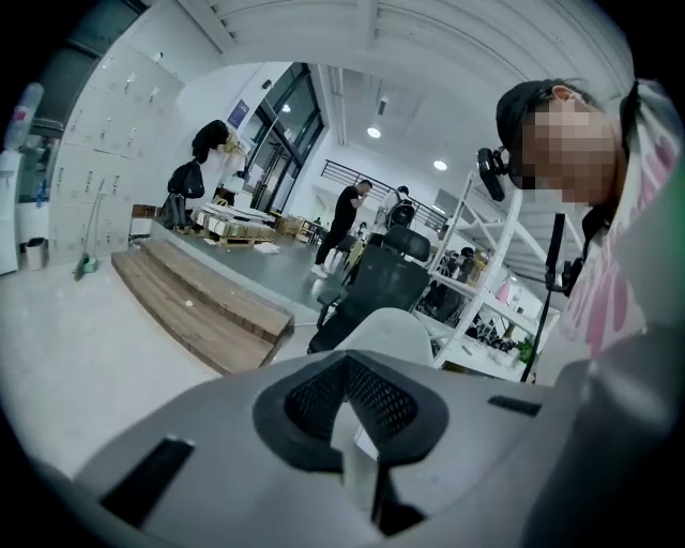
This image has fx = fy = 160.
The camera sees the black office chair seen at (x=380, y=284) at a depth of 1.09 m.
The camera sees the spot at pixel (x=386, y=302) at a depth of 1.08 m.
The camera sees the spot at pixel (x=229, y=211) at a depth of 1.77 m.
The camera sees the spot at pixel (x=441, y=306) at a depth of 2.28 m.
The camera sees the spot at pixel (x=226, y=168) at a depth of 1.99 m.
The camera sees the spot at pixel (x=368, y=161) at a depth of 5.83 m.
